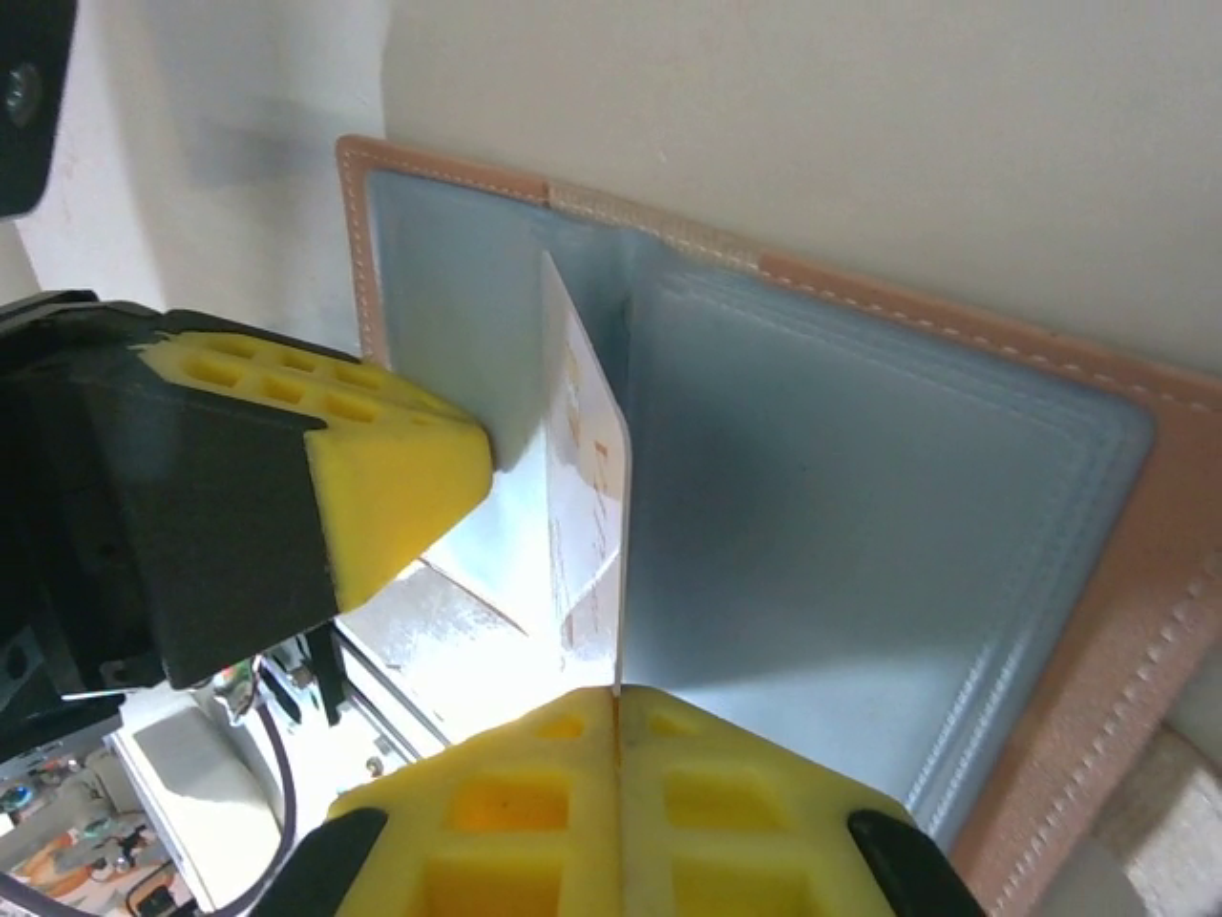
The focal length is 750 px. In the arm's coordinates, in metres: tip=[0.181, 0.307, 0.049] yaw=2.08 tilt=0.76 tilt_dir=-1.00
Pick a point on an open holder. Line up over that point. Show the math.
Open holder: at (879, 497)
Spot straight below the gripper: (777, 594)
Offset right in the image ~ 0.012 m
Offset up in the image ~ 0.024 m
Image right, in the arm's axes = (cos(yaw), sin(yaw)) = (cos(2.08), sin(2.08)) = (-0.487, 0.873)
Image up, in the arm's axes = (-sin(yaw), cos(yaw)) = (-0.873, -0.487)
Move = offset right * image right + offset up * image up = 0.012 * (-0.487, 0.873) + 0.024 * (-0.873, -0.487) = (-0.027, -0.001) m
Goal = tip + move = (0.181, 0.307) + (-0.027, -0.001) = (0.154, 0.306) m
Distance to move = sqrt((-0.027)**2 + (-0.001)**2) = 0.027 m
Lined up before the move (within 0.02 m)? 0.027 >= 0.02, so no
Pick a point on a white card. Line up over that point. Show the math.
White card: at (589, 476)
Spot straight below the gripper: (777, 594)
Offset right in the image ~ -0.020 m
Offset up in the image ~ 0.022 m
Image right, in the arm's axes = (cos(yaw), sin(yaw)) = (cos(2.08), sin(2.08)) = (-0.487, 0.873)
Image up, in the arm's axes = (-sin(yaw), cos(yaw)) = (-0.873, -0.487)
Move = offset right * image right + offset up * image up = -0.020 * (-0.487, 0.873) + 0.022 * (-0.873, -0.487) = (-0.009, -0.028) m
Goal = tip + move = (0.181, 0.307) + (-0.009, -0.028) = (0.172, 0.279) m
Distance to move = sqrt((-0.009)**2 + (-0.028)**2) = 0.029 m
Lined up before the move (within 0.02 m)? 0.029 >= 0.02, so no
